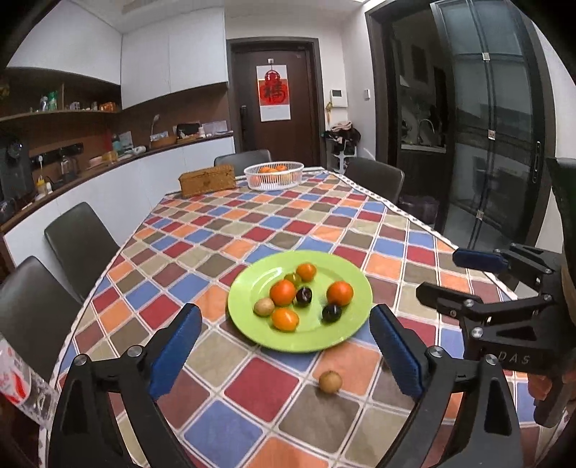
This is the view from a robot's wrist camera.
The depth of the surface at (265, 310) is 299 mm.
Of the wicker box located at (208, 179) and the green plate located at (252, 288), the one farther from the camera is the wicker box.
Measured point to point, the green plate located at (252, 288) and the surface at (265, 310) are 65 mm apart.
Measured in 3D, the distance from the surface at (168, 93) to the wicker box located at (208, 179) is 1306 mm.
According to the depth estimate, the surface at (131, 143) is 1690 mm from the camera.
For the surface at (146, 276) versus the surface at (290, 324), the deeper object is the surface at (146, 276).
